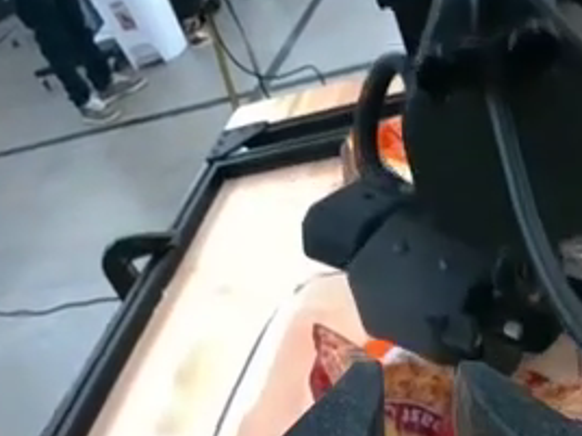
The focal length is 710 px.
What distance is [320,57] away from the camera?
3.357m

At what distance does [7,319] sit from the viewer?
254.3 centimetres

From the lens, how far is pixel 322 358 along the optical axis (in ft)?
1.222

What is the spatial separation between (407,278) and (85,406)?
0.373m

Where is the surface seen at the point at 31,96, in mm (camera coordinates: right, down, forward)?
(-1633, -763, 4701)

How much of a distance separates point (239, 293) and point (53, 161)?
3.235m

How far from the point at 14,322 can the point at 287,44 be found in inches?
74.40

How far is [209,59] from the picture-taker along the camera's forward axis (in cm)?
402.2

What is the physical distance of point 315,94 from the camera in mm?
852

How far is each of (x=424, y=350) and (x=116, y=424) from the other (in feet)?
1.158

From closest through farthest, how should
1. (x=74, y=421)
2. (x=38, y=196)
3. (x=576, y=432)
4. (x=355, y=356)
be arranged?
(x=576, y=432) → (x=355, y=356) → (x=74, y=421) → (x=38, y=196)

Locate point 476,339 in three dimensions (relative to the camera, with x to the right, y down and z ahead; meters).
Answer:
(0.063, 0.041, 0.231)

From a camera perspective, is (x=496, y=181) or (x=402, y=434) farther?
(x=402, y=434)

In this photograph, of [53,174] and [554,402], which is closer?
[554,402]

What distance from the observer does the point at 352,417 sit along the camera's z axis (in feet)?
0.269

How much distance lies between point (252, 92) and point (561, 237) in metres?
3.222

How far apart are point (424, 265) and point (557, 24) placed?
0.329ft

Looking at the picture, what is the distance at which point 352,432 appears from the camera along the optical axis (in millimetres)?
77

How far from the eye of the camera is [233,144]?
0.802 meters

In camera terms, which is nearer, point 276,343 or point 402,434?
point 402,434

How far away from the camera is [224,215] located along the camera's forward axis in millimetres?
717

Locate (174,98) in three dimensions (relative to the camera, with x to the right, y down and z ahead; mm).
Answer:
(-575, -598, 3684)

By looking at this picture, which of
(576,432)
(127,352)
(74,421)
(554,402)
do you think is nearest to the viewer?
(576,432)
